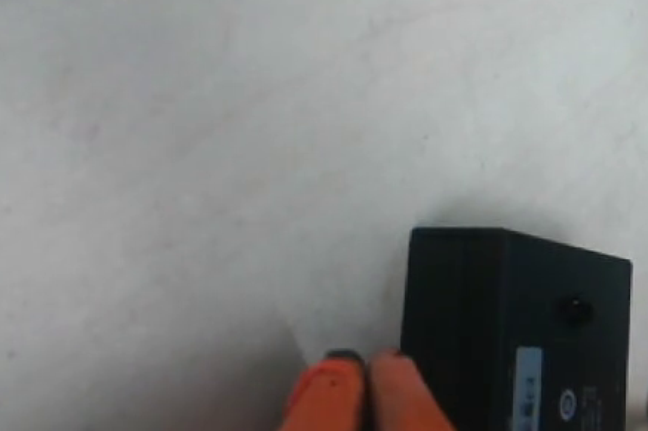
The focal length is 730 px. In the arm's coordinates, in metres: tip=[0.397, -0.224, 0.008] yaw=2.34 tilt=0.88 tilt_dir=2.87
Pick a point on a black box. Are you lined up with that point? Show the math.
Black box: pixel (515, 331)
Going straight down, the gripper lands at: (305, 388)
Error right in the picture: about 0.028 m
Error up in the picture: about 0.010 m
Picture right, in the arm's axes = (cos(yaw), sin(yaw)) = (cos(2.34), sin(2.34)) = (-0.696, 0.718)
Picture up, in the arm's axes = (-sin(yaw), cos(yaw)) = (-0.718, -0.696)
Move = error right * picture right + error up * picture up = 0.028 * (-0.696, 0.718) + 0.010 * (-0.718, -0.696) = (-0.027, 0.013) m
Goal = tip + move = (0.397, -0.224) + (-0.027, 0.013) = (0.370, -0.211) m
Distance to move = sqrt((-0.027)^2 + 0.013^2) = 0.030 m
Lined up (within 0.02 m)? 0.030 >= 0.02, so no
